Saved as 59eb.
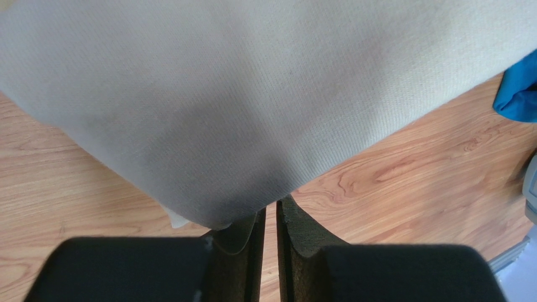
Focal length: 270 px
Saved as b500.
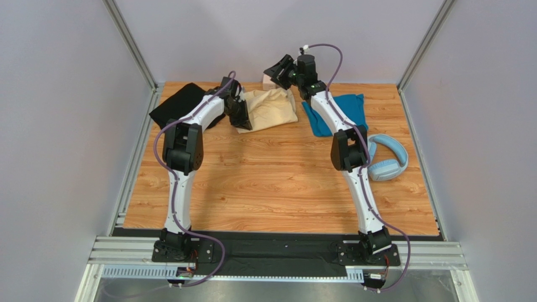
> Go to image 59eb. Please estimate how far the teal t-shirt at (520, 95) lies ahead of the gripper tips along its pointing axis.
Something like 5.3 inches.
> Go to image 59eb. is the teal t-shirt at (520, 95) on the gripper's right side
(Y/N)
Y
